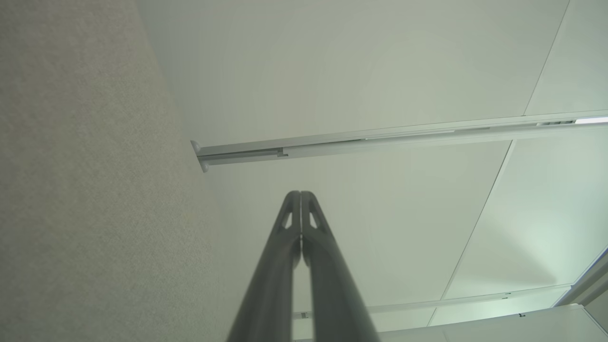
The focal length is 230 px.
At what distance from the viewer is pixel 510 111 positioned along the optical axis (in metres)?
0.70

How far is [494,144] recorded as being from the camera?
2.484 feet

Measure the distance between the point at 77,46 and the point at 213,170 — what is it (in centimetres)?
60.2

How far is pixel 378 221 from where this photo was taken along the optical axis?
2.992ft

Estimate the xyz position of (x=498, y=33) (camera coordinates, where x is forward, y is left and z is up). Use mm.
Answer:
(574, -500, 381)

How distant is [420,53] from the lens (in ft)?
1.94

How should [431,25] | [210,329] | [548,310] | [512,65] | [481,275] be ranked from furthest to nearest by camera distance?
[548,310]
[481,275]
[512,65]
[431,25]
[210,329]

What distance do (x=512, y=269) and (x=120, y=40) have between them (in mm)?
1660

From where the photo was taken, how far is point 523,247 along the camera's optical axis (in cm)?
105.3

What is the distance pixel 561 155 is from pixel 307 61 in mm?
953

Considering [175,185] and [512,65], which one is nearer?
[175,185]

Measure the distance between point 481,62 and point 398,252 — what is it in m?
0.76

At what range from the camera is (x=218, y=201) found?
821mm

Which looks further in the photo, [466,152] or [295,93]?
[466,152]

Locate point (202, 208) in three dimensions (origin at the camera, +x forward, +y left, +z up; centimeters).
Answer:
(37.7, 16.7, -4.5)

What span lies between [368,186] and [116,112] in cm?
73.7

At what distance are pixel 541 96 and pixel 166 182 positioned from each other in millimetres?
1003

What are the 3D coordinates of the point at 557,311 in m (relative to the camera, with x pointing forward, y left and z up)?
(1.359, -1.586, -0.824)

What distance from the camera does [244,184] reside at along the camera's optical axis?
78.9cm

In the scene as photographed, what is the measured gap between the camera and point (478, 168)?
0.80 metres

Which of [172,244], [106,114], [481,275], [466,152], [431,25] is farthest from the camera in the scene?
[481,275]

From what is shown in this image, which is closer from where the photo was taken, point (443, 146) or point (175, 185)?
point (175, 185)

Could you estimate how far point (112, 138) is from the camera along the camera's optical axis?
19.7 cm
